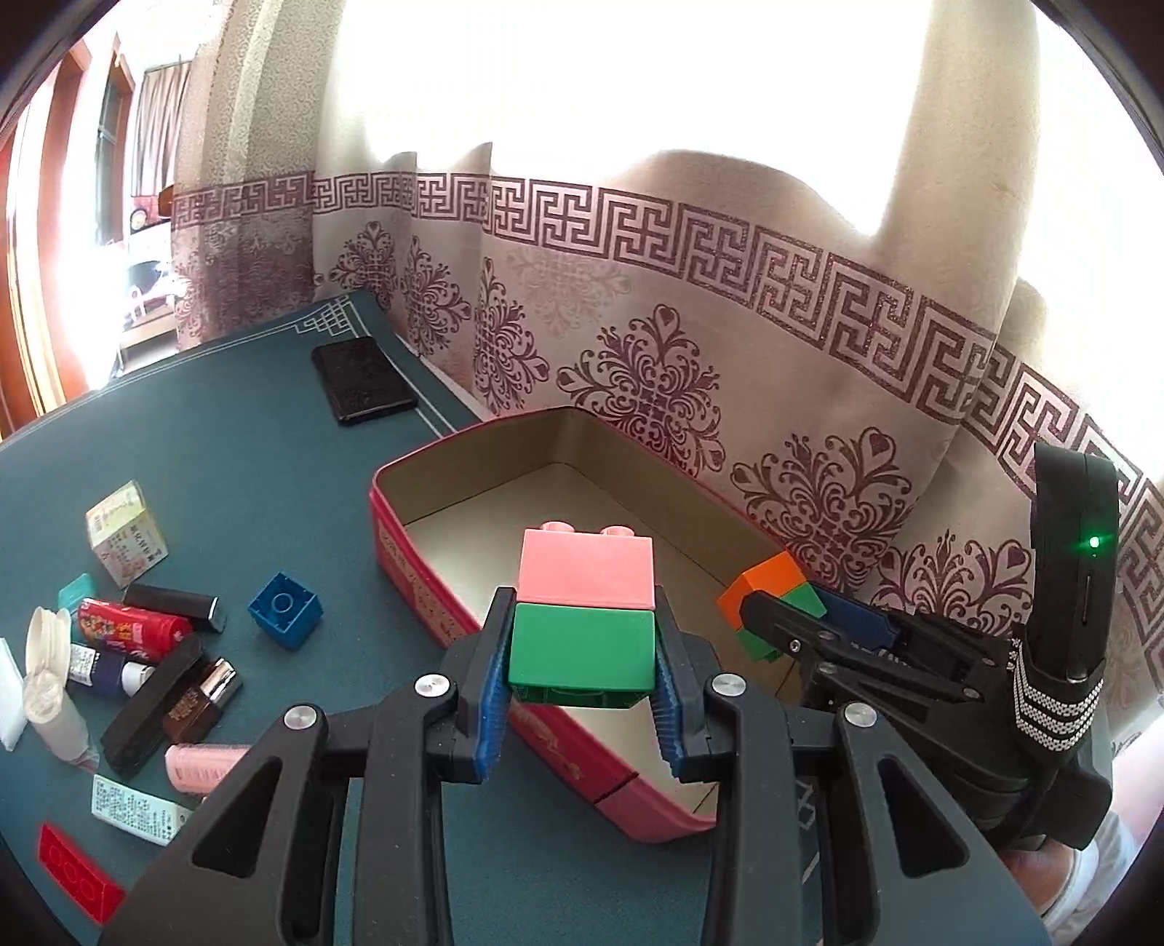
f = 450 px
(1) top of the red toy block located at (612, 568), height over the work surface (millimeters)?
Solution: 151 mm
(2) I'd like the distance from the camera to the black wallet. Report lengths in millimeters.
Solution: 394 mm
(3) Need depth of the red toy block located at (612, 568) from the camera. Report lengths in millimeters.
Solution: 103 mm
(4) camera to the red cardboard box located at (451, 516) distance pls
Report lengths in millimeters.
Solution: 300 mm
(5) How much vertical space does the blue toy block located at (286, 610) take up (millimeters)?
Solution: 23 mm
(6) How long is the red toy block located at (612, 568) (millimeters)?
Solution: 31 mm
